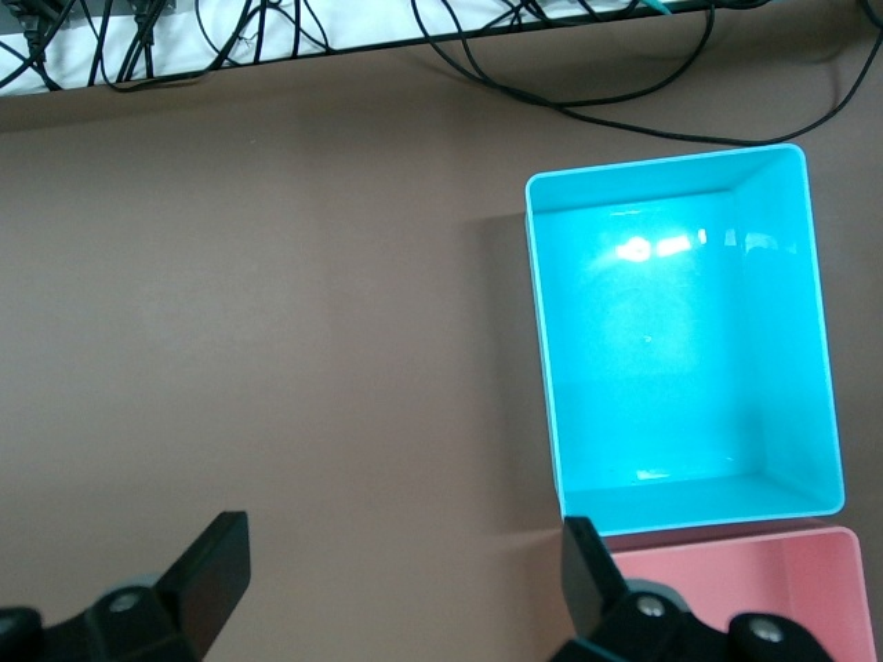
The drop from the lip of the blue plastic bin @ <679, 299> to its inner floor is 99 mm.
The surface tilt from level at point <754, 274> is 83 degrees.
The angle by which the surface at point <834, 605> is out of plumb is 4 degrees.
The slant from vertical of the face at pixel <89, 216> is 90 degrees.
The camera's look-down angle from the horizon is 86 degrees.
